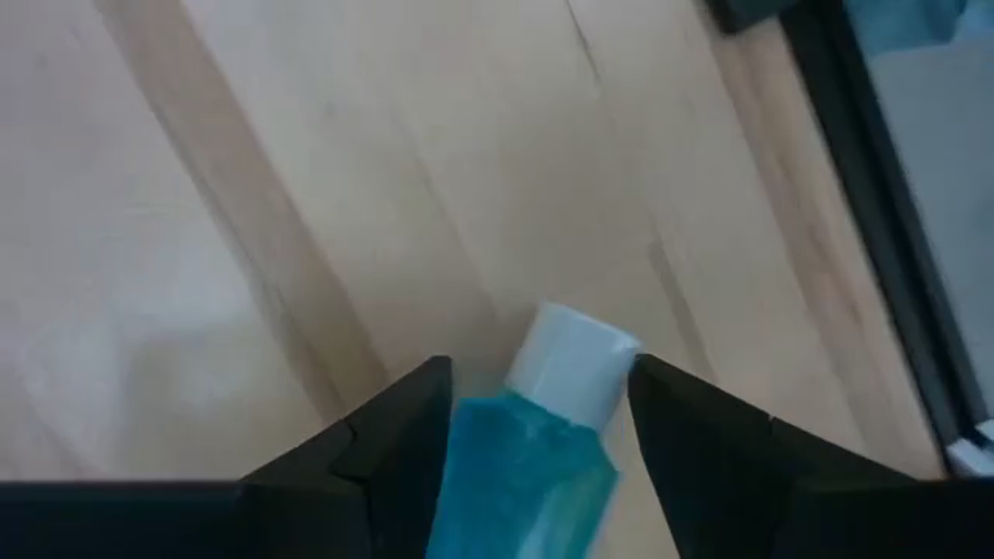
Check whether the white cap seen at (x=578, y=354) measures more than 4.1 cm from side to side. (Y/N)
=> N.
What's the distance to the blue bottle seen at (x=530, y=480) from the camera position?
=> It's about 9.6 cm away.
Where along the depth axis is the white cap seen at (x=578, y=354), counting from the camera?
=> 10.1 cm or so.
